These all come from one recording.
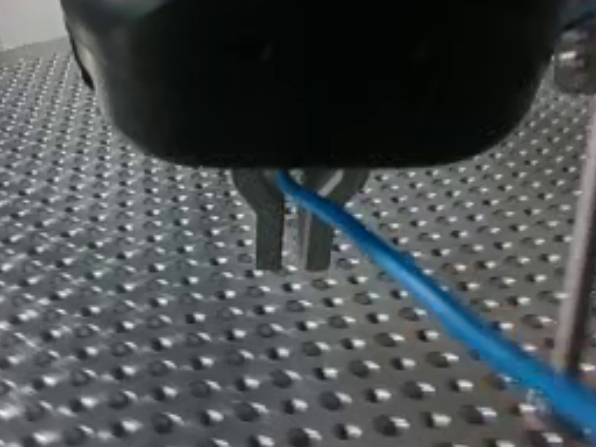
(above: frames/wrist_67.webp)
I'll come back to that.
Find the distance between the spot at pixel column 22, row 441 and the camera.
8.7 inches
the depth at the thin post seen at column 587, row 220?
8.0 inches
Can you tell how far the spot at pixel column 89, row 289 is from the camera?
11.8 inches
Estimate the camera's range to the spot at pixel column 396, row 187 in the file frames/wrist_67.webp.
15.2 inches
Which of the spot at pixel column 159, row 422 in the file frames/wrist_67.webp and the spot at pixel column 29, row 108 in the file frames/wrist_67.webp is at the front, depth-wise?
The spot at pixel column 159, row 422 in the file frames/wrist_67.webp
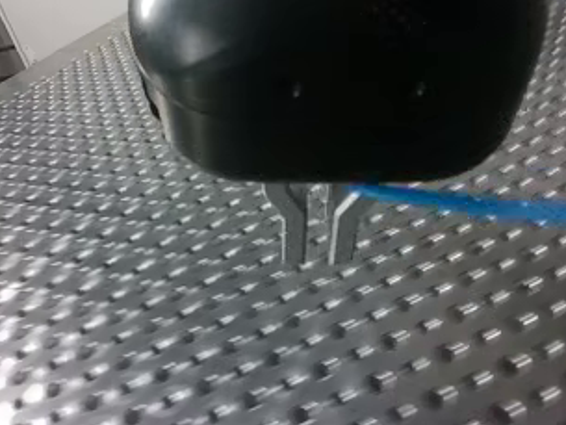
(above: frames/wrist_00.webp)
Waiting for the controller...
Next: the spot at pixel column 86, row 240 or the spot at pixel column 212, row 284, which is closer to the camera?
The spot at pixel column 212, row 284
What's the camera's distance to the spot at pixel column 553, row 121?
12.2 inches
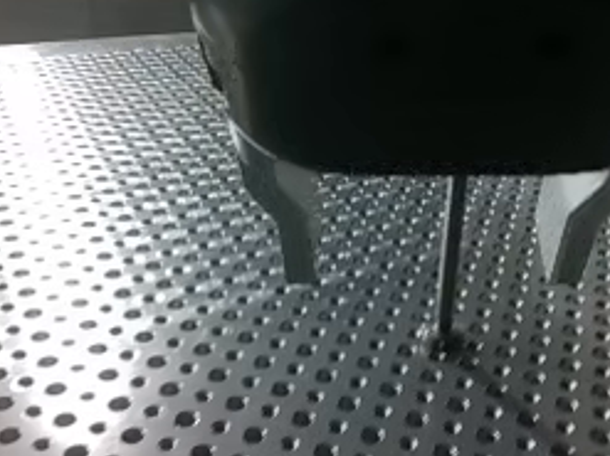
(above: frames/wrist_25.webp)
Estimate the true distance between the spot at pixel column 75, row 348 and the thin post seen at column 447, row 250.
6.6 inches
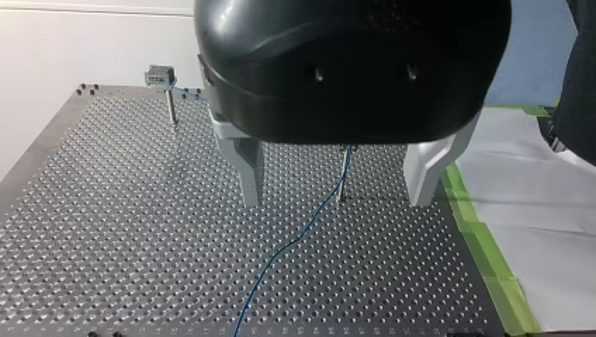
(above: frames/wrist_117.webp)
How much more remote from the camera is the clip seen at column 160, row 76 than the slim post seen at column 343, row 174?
5.4 inches
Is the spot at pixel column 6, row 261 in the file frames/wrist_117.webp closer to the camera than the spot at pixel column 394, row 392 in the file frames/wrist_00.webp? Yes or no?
No
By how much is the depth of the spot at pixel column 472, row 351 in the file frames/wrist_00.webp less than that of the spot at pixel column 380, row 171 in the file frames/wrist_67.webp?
8.2 inches
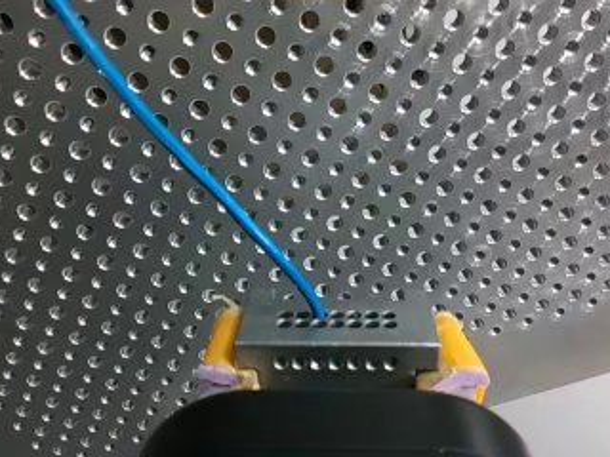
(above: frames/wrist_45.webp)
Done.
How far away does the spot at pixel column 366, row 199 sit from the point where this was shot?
11.7 inches
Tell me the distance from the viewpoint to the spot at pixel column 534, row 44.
10.3 inches
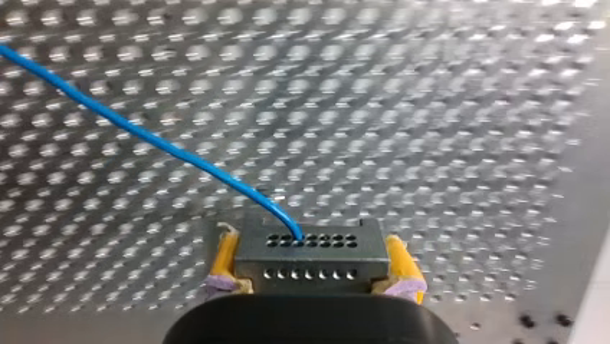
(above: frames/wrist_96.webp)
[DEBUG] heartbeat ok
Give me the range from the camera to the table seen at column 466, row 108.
10.8 inches
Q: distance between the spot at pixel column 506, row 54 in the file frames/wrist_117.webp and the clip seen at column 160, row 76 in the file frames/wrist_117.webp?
38.5 inches
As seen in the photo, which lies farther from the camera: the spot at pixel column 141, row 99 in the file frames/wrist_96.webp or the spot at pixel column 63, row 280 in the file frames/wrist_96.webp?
The spot at pixel column 63, row 280 in the file frames/wrist_96.webp
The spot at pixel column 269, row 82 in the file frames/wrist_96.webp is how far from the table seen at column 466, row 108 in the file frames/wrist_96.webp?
4.9 inches
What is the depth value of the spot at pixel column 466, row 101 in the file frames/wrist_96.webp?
10.7 inches
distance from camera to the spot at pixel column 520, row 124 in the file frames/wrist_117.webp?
41.2 inches
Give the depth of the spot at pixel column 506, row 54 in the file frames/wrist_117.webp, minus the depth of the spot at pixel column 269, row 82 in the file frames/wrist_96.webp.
38.4 inches
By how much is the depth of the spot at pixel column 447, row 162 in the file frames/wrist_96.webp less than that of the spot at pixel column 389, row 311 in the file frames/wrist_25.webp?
2.8 inches
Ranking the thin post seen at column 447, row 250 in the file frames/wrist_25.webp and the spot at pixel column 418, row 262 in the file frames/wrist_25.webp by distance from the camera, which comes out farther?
The spot at pixel column 418, row 262 in the file frames/wrist_25.webp
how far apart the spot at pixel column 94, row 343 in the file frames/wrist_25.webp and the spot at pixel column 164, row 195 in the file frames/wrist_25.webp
6.0 inches
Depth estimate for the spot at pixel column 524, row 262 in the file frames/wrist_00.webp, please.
8.9 inches
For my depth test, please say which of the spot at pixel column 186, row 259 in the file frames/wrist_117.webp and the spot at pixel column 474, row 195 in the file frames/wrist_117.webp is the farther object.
The spot at pixel column 474, row 195 in the file frames/wrist_117.webp
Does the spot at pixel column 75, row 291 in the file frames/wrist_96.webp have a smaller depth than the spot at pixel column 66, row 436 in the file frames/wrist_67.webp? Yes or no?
No
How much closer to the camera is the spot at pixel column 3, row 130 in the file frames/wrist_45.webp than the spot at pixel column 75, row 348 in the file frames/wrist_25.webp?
2.7 inches
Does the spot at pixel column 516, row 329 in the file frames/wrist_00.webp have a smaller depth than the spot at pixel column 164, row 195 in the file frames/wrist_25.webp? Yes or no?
Yes
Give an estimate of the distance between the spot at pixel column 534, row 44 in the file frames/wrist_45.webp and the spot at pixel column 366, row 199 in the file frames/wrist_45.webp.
4.2 inches
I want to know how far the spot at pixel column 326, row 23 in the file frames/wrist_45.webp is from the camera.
9.9 inches
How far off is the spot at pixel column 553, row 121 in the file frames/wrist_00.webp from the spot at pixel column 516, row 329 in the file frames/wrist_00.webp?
6.1 inches
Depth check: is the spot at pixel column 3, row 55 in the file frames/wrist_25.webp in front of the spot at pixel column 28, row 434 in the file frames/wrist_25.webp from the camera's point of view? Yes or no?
No
